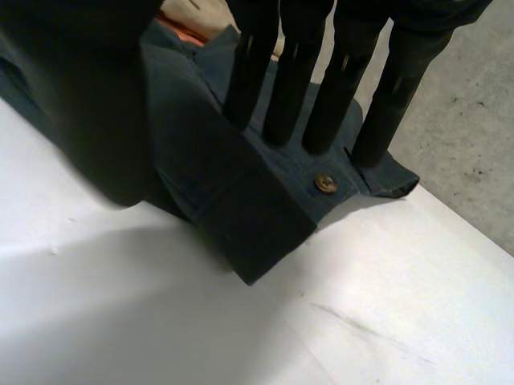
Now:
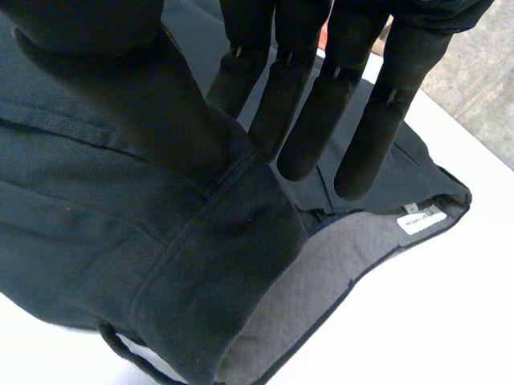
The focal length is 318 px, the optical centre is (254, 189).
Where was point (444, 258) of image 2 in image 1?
[383, 259]
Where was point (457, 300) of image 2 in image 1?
[406, 303]
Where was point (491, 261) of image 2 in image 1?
[424, 259]
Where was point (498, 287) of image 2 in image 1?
[437, 284]
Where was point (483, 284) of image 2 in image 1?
[424, 282]
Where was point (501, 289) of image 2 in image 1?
[440, 285]
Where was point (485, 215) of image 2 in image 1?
[407, 216]
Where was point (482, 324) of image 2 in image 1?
[436, 326]
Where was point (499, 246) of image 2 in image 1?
[427, 244]
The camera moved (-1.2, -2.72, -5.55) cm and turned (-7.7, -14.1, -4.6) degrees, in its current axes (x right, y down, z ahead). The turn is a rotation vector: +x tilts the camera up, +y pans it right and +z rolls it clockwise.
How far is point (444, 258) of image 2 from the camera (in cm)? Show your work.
Same point in image 1: (383, 259)
Lens distortion: small
Corrected for the turn = (383, 259) rotated by (7.7, 14.1, 4.6) degrees = (476, 236)
Disparity in x = 476 − 444 = 32 px
Pixels from centre = 476 − 254 = 222 px
Depth = (focal length × move right − pixels from centre × move ahead) ÷ disparity = (318 × (-1.2) − 222 × (-5.55)) ÷ 32 = (-381.6 − (-1232.1)) ÷ 32 = 850.5 ÷ 32 = 26.6 cm
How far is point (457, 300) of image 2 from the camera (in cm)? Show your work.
Same point in image 1: (406, 303)
Lens distortion: small
Corrected for the turn = (406, 303) rotated by (7.7, 14.1, 4.6) degrees = (497, 287)
Disparity in x = 497 − 457 = 40 px
Pixels from centre = 497 − 254 = 243 px
Depth = (focal length × move right − pixels from centre × move ahead) ÷ disparity = (318 × (-1.2) − 243 × (-5.55)) ÷ 40 = (-381.6 − (-1348.65)) ÷ 40 = 967.05 ÷ 40 = 24.2 cm
